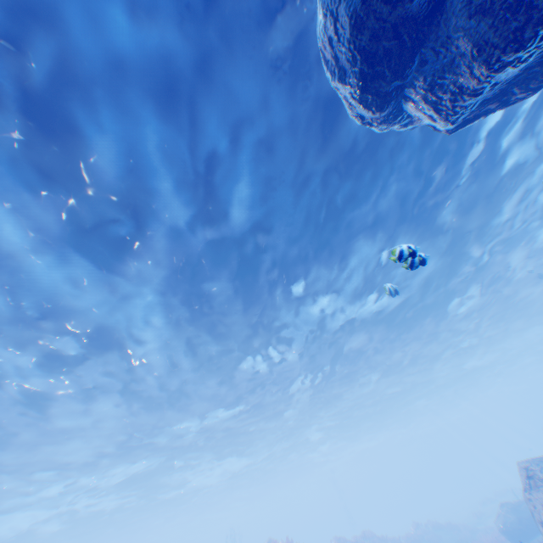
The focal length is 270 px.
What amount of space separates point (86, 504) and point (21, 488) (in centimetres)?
1013

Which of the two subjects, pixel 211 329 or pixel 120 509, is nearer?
pixel 211 329

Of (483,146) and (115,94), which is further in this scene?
(483,146)

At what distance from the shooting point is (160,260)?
10328 mm

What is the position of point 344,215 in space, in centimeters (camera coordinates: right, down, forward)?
(314, -238, 1163)

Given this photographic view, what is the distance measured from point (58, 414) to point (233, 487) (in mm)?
39881

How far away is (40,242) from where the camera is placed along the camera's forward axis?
28.0 feet

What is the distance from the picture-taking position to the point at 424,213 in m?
13.1

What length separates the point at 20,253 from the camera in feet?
28.1

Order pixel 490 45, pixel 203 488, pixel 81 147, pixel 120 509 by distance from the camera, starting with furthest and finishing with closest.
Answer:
1. pixel 203 488
2. pixel 120 509
3. pixel 81 147
4. pixel 490 45

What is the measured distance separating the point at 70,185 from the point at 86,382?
433 inches

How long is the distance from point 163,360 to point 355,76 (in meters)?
14.8

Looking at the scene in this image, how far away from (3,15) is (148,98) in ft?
8.95

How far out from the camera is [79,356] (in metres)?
12.6

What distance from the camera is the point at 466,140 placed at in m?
10.9

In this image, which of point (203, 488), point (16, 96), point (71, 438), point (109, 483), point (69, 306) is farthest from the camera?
point (203, 488)

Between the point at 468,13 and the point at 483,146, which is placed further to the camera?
the point at 483,146

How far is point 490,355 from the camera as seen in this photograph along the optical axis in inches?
1431

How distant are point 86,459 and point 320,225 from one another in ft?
79.1

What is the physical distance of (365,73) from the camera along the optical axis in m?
4.74

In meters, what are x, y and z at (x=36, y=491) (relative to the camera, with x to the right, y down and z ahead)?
(-18.56, 17.42, 21.48)

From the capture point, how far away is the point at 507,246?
58.0 ft

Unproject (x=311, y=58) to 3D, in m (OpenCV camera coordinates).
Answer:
(1.10, -5.81, 7.40)
